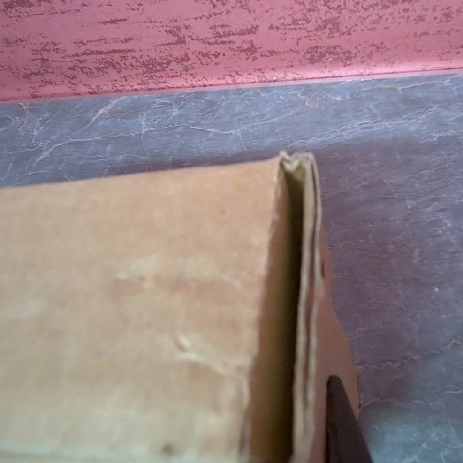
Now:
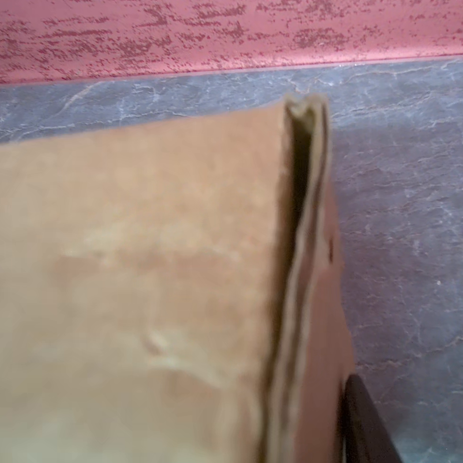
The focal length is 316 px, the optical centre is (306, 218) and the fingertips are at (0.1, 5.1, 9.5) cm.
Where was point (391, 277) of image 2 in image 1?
[392, 283]
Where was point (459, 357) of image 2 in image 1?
[454, 360]
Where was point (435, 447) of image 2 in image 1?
[429, 442]
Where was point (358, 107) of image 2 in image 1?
[363, 120]
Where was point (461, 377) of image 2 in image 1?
[456, 378]
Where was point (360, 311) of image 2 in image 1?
[361, 315]
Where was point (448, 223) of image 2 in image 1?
[447, 233]
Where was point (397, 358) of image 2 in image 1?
[395, 359]
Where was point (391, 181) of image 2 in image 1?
[393, 192]
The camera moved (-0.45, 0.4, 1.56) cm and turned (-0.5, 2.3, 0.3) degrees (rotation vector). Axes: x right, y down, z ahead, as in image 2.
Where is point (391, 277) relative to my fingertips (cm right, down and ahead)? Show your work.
Same point in image 1: (392, 283)
Lens distortion: small, but non-square pixels can throw off triangulation
Depth by eye: about 19.6 cm
Right of the camera: about 5.3 cm
Down from the camera: about 3.4 cm
Offset = (right, down, depth) - fingertips = (5.3, 3.4, 19.6) - (0.1, 5.1, 9.5) = (5.2, -1.7, 10.1) cm
Between the fingers? no
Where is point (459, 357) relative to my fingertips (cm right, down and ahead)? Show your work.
Same point in image 1: (454, 360)
Lens distortion: small
With the camera's turn undone = (454, 360) rotated by (0.5, -2.3, -0.3) degrees = (439, 353)
Parallax in x = 439 - 459 = -20 px
Pixels from centre = 439 - 306 = 133 px
Depth = (focal length * move right - pixels from centre * move ahead) / parallax = (316 * (-0.45) - 133 * 1.56) / (-20) = (-142.2 - 207.48) / (-20) = -349.68 / (-20) = 17.5 cm
Right of the camera: about 8.5 cm
Down from the camera: about 7.2 cm
Offset = (right, down, depth) - fingertips = (8.5, 7.2, 17.5) - (0.1, 5.1, 9.5) = (8.4, 2.1, 8.0) cm
Between the fingers? no
